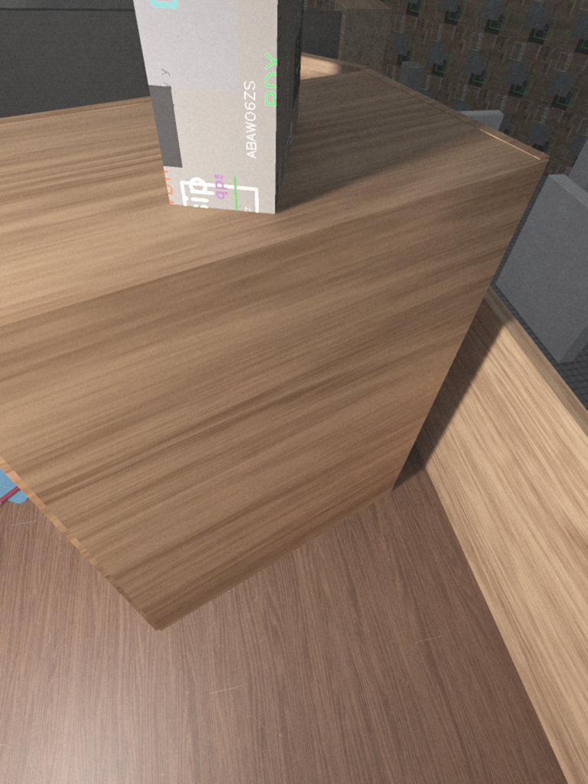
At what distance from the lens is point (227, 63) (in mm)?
203

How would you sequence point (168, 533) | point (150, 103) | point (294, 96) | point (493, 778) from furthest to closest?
1. point (493, 778)
2. point (168, 533)
3. point (150, 103)
4. point (294, 96)

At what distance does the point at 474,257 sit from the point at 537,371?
0.183 metres

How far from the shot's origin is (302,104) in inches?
14.59

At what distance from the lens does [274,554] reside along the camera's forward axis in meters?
0.633

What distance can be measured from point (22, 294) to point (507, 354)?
1.608 ft

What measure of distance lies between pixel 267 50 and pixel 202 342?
0.478ft

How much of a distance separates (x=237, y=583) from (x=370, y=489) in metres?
0.235

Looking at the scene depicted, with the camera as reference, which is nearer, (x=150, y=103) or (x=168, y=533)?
(x=150, y=103)

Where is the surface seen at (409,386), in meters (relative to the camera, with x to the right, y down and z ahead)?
(0.125, -0.006, 0.474)

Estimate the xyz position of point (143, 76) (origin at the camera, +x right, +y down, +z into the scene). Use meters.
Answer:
(-0.315, -0.662, 0.925)

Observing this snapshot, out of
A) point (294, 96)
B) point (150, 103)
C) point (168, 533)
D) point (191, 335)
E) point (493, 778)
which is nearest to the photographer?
point (191, 335)

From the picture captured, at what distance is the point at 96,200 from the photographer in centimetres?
25.9

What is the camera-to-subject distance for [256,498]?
1.519ft

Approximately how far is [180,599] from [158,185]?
47.9 centimetres

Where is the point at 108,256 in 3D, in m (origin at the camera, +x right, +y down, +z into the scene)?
(-0.095, -0.069, 0.225)

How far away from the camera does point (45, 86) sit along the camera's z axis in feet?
2.965

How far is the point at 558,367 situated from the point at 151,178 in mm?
2111

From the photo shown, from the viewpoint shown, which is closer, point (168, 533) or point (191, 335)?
point (191, 335)

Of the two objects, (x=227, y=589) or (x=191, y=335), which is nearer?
(x=191, y=335)

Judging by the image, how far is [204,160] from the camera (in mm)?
237

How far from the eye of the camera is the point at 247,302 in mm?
259

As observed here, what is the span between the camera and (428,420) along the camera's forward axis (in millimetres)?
741
